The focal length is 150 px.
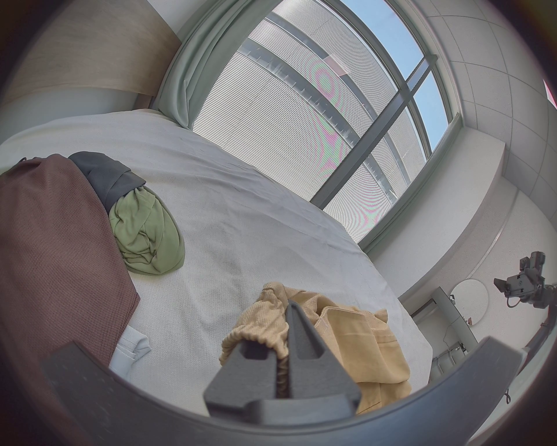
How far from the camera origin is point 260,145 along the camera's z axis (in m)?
1.065

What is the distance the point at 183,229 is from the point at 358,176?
1563 mm

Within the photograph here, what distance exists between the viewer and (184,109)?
0.671 m

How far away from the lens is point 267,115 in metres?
0.938

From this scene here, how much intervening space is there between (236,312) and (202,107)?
1140mm

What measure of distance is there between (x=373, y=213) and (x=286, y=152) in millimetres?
1366

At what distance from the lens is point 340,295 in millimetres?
392

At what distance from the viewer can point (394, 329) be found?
1.332ft

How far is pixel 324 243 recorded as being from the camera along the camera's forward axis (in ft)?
2.223

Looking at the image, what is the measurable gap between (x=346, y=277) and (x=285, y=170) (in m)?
1.002

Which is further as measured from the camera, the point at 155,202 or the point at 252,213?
the point at 252,213

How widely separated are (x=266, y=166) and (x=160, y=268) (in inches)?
45.28

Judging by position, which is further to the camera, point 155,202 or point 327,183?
point 327,183

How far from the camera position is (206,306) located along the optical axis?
17.1 cm

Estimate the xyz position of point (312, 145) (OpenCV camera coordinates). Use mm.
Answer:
(294, -662, 1175)

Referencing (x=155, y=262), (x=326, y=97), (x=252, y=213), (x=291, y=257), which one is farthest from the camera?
(x=326, y=97)

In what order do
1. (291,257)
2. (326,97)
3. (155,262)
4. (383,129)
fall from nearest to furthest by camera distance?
(155,262) → (291,257) → (326,97) → (383,129)

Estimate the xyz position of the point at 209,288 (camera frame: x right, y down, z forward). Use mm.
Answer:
(-100, 94, 195)

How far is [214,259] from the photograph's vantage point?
243mm

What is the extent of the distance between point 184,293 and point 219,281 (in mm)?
59

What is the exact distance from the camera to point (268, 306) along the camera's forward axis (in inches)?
2.55

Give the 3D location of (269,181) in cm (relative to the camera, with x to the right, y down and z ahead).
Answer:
(-5.8, -28.6, 99.9)

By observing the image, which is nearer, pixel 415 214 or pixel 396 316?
pixel 396 316
